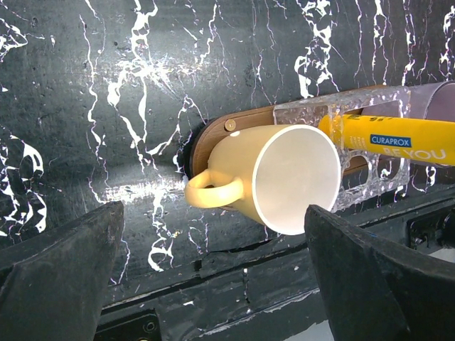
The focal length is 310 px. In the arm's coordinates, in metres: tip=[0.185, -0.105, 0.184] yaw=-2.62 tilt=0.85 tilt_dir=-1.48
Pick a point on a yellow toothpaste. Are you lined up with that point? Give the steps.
Yellow toothpaste: at (423, 140)
Where the gripper would land if lowered vertically: (139, 171)
Gap right in the image ≈ 0.153 m
Gap up in the image ≈ 0.034 m
Image right, in the arm's axes = (cos(yaw), sin(yaw)) = (cos(-2.62), sin(-2.62)) = (-0.867, -0.498)
Image up, in the arm's axes = (-sin(yaw), cos(yaw)) = (0.498, -0.867)
Move = gap right · image right + gap up · image up = 0.153 · (-0.867, -0.498) + 0.034 · (0.498, -0.867) = (-0.116, -0.106) m
Goal = tip + move = (0.185, -0.105) + (-0.116, -0.106) = (0.069, -0.211) m
Length of the move = √((-0.116)² + (-0.106)²) = 0.157 m
Lined up (within 0.02 m)? 0.157 ≥ 0.02, so no
